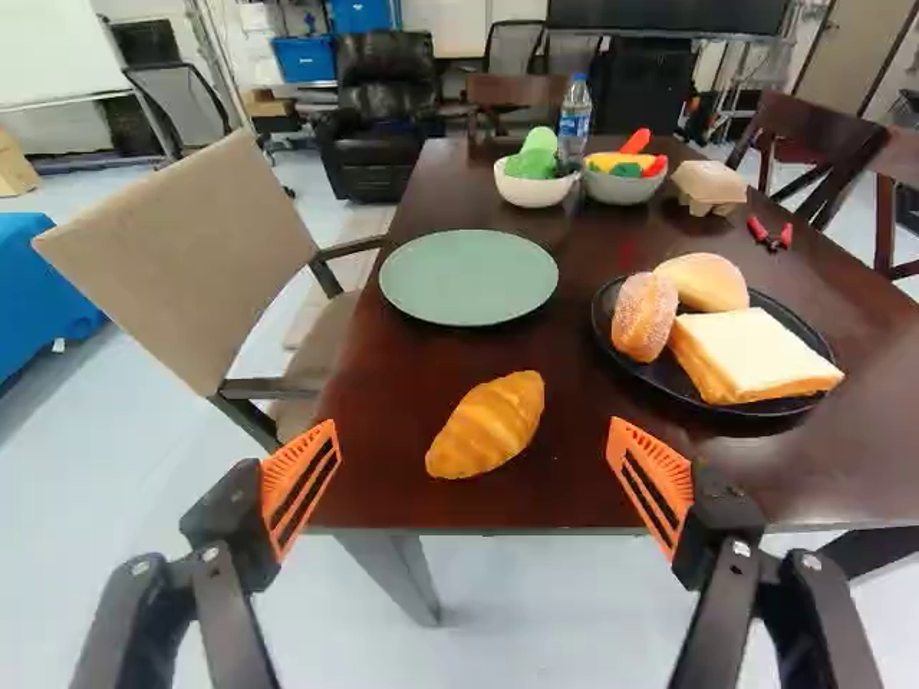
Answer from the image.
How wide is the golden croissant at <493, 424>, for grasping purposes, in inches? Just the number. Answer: 2.5
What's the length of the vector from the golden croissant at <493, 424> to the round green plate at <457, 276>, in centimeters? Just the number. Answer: 28.8
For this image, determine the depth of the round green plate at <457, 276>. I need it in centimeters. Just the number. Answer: 50.9
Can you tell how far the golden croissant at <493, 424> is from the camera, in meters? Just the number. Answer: 0.285
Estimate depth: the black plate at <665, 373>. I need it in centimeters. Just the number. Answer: 37.1
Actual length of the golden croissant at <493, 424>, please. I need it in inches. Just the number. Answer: 4.7
